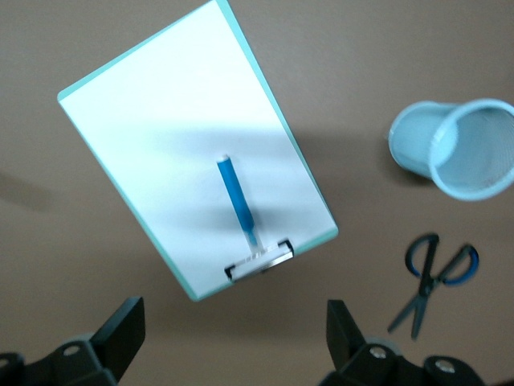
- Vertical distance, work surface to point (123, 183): 0.000 m.
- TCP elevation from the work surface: 0.234 m.
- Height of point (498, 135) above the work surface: 0.072 m.
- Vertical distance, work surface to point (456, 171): 0.041 m.
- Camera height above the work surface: 0.376 m.
